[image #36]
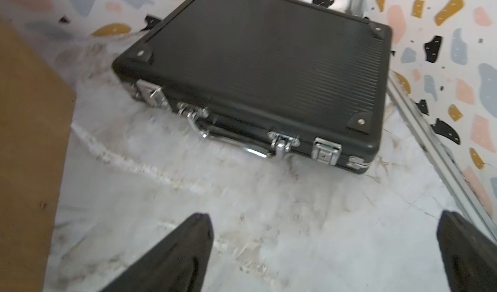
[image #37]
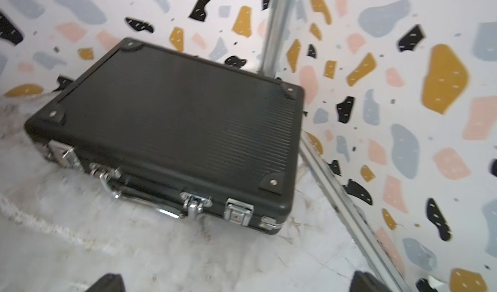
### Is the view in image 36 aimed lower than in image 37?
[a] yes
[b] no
a

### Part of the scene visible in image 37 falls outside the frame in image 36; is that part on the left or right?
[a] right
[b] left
a

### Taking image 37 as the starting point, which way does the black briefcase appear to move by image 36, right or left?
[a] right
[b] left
a

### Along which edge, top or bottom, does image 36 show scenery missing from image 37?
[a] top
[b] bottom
b

